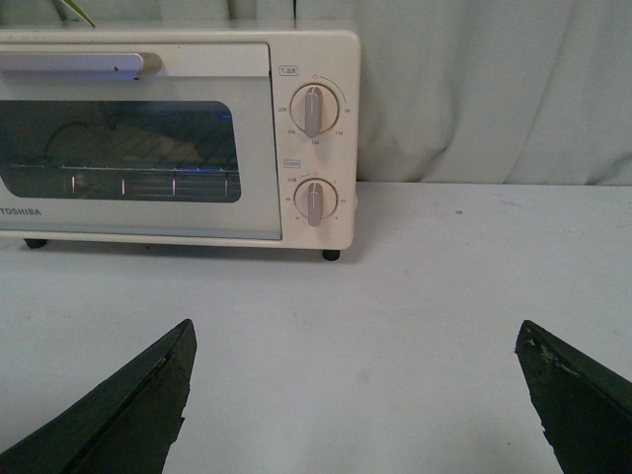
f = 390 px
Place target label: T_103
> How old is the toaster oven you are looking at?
I can't tell its age from a photo.
> Distance of point (405, 215) from camera < 800 millimetres? True or false?
true
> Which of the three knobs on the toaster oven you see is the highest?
There are only two knobs; the upper one
> How far is point (543, 160) from me, looking through this camera? A rough figure will do. Write numbers in words.
five hundred twenty millimetres
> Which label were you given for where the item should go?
T_103
> Is the camera closer to point (616, 354) than to the pale curtain at (494, 89)? True or false?
true
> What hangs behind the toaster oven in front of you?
A pale curtain
